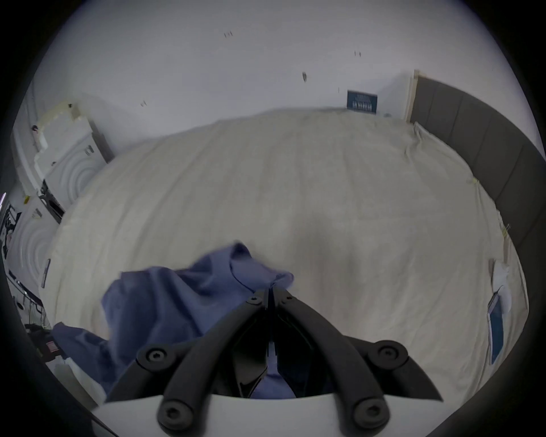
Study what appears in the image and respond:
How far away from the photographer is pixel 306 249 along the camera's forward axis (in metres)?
0.208

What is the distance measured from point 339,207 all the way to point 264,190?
132mm

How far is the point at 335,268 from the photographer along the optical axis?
7.36 inches

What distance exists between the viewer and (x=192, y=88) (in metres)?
0.618

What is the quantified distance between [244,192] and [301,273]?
0.581 ft

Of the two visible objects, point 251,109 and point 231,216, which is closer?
point 231,216

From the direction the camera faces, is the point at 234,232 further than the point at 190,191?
No

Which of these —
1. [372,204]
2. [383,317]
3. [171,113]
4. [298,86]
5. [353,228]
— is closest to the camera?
[383,317]

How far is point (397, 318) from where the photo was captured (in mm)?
132

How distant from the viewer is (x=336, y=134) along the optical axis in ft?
1.378

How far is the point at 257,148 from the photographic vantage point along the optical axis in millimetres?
399

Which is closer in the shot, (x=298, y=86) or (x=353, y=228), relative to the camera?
(x=353, y=228)

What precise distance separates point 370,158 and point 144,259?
20.54 inches

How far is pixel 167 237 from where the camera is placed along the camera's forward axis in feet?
0.802

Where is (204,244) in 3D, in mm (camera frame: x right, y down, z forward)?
(-104, 38, 229)

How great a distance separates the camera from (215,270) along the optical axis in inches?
6.92

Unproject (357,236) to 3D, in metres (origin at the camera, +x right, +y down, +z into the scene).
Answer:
(0.120, 0.025, 0.209)

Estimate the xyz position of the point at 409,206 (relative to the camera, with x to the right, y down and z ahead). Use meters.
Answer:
(0.249, -0.023, 0.228)

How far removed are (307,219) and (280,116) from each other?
551 millimetres

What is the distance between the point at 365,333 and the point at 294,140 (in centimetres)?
44.8

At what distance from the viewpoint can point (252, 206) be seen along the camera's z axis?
0.875 ft

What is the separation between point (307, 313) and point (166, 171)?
50.6 centimetres

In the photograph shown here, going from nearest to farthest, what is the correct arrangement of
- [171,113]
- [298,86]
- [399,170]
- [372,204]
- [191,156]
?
[372,204] → [399,170] → [191,156] → [298,86] → [171,113]
